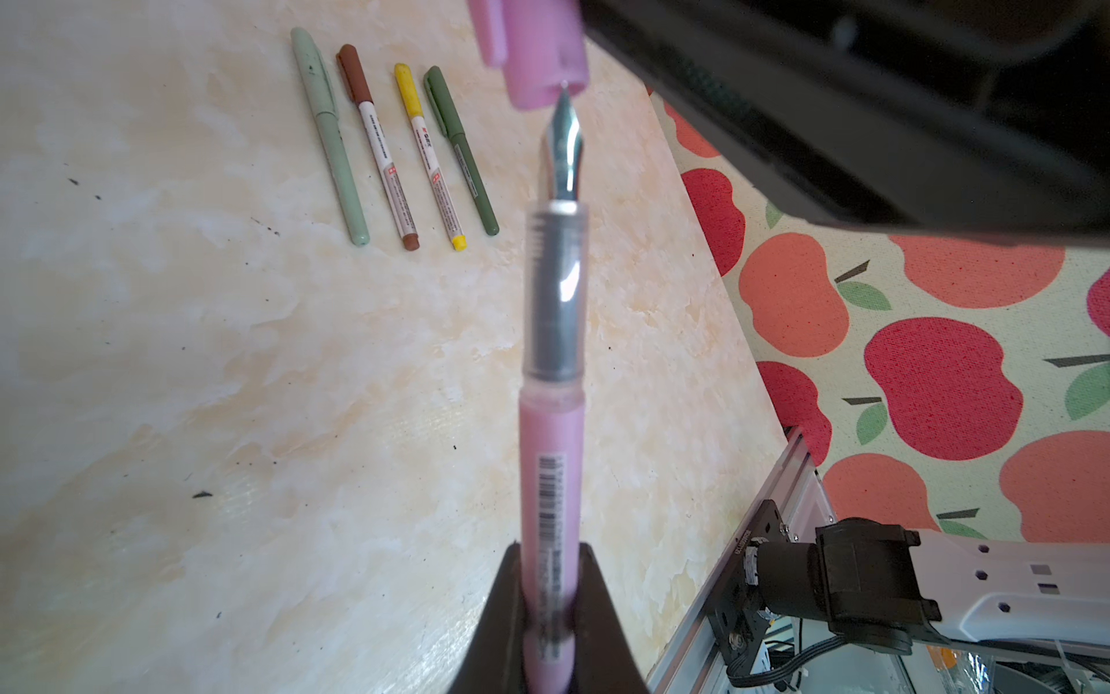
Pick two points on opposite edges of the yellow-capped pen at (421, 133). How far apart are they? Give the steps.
True span ≈ 14.4 cm
Endpoints: (399, 63), (460, 250)
Apparent span = √((460 - 399)² + (250 - 63)²) = 197 px
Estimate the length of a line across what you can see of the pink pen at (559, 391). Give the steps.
True span ≈ 1.0 cm
Endpoints: (521, 391), (583, 392)
Apparent span = √((583 - 521)² + (392 - 391)²) = 62 px
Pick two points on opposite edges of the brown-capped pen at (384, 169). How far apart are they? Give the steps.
True span ≈ 14.2 cm
Endpoints: (343, 46), (412, 249)
Apparent span = √((412 - 343)² + (249 - 46)²) = 214 px
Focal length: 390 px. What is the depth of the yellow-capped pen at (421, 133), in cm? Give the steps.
Depth = focal length · true span / apparent span = 390 · 14.4 / 197 = 28.5 cm
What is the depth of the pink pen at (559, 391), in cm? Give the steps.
Depth = focal length · true span / apparent span = 390 · 1.0 / 62 = 6.3 cm
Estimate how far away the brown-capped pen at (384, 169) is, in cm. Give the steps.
Depth = focal length · true span / apparent span = 390 · 14.2 / 214 = 25.9 cm
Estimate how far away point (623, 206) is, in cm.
47.7
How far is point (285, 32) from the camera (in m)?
0.253
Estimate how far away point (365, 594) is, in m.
0.191
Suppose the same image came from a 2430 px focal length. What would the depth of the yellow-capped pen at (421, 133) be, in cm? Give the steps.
Depth = focal length · true span / apparent span = 2430 · 14.4 / 197 = 177.6 cm
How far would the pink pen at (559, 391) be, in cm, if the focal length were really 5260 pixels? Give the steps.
Depth = focal length · true span / apparent span = 5260 · 1.0 / 62 = 84.8 cm
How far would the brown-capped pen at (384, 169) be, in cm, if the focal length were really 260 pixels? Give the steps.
Depth = focal length · true span / apparent span = 260 · 14.2 / 214 = 17.3 cm
